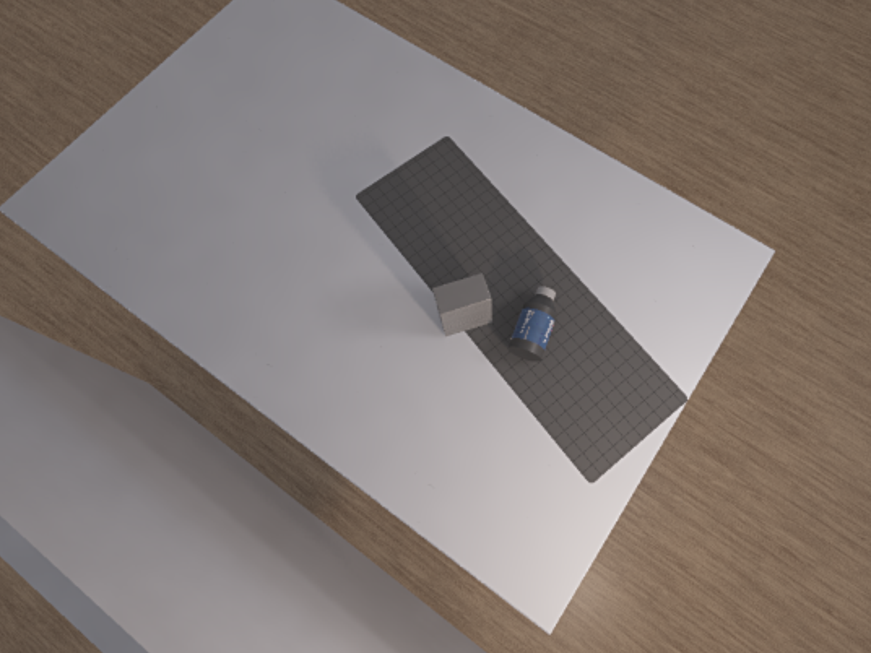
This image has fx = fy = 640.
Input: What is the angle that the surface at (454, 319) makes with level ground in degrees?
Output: ~89°
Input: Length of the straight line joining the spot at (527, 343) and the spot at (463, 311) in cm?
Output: ~10.8 cm
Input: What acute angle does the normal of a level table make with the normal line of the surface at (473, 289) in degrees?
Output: ~0°
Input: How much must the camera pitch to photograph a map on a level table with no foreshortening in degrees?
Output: ~19°
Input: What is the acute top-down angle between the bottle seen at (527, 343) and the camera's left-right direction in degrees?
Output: ~69°
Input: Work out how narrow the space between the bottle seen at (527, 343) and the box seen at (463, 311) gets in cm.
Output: ~4.0 cm
